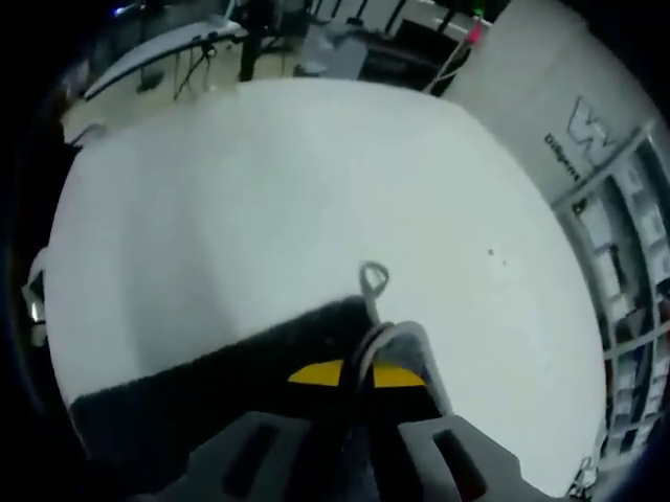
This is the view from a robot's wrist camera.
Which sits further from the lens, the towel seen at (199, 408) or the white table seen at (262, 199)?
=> The white table
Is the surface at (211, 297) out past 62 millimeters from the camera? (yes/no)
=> Yes
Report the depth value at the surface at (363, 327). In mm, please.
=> Roughly 164 millimeters
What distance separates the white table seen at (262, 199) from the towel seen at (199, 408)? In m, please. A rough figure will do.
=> Roughly 0.19 meters
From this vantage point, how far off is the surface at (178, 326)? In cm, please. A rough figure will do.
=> Roughly 13 centimeters
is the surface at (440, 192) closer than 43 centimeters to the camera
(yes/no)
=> Yes
